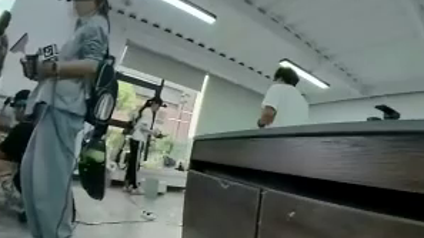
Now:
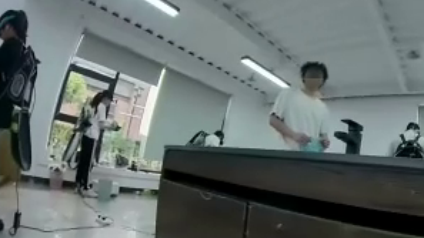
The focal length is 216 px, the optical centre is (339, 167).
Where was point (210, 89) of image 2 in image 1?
[253, 93]
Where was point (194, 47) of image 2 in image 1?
[235, 53]
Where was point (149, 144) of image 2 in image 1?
hidden
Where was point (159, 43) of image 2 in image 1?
[200, 51]
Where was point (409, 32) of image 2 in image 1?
out of view
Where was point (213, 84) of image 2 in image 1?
[255, 88]
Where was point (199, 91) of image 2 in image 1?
[241, 96]
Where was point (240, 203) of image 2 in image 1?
[257, 190]
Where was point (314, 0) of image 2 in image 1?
out of view
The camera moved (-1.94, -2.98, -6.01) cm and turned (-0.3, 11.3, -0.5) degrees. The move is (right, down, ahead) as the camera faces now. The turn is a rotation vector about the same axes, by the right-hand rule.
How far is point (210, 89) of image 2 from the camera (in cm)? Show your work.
Match in image 1: (253, 93)
Lens distortion: too large to triangulate
Depth by eye ≈ 446.1 cm
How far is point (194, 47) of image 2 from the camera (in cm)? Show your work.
Match in image 1: (235, 53)
Lens distortion: too large to triangulate
Depth by eye ≈ 348.0 cm
